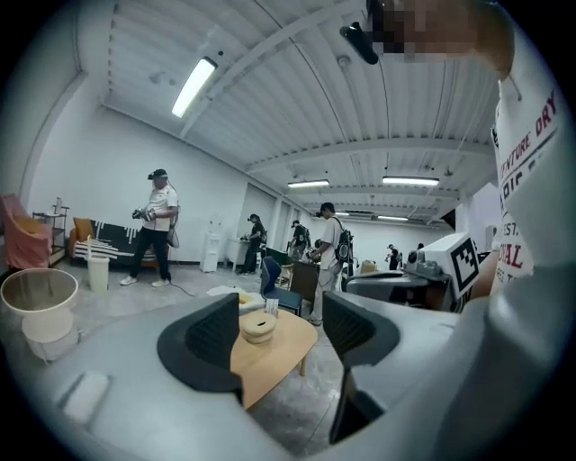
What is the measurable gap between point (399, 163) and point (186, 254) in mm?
5087

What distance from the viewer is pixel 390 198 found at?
3868 millimetres

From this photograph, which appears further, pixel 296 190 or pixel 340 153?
pixel 296 190

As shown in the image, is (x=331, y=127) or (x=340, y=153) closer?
(x=331, y=127)

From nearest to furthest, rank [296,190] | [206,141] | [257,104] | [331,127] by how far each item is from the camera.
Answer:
1. [257,104]
2. [331,127]
3. [206,141]
4. [296,190]

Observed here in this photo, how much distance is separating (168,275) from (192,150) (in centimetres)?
269.2

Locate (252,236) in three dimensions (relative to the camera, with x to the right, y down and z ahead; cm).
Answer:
(-86.0, 20.2, 337.0)

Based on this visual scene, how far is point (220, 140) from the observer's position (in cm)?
259.2

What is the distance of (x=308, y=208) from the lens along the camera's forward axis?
214.31 inches

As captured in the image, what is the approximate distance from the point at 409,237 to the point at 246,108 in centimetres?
655.8

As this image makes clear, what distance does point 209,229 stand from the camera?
2753 mm

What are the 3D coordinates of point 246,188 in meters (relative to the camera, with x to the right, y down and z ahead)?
(-1.233, -1.222, 3.978)

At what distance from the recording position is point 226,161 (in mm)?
3119

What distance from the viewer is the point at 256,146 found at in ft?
8.877

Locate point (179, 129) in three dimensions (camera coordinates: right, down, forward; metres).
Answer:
(-2.243, -2.089, 2.020)

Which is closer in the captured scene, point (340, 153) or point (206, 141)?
point (340, 153)

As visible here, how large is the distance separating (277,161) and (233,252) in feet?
8.468

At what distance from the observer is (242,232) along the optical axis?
409.5cm

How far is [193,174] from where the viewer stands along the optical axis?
2.661 meters

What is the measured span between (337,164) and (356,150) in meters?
0.889

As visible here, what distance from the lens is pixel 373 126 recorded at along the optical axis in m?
1.570

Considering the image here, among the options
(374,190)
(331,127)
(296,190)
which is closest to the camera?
(331,127)

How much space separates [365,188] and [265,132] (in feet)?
10.362
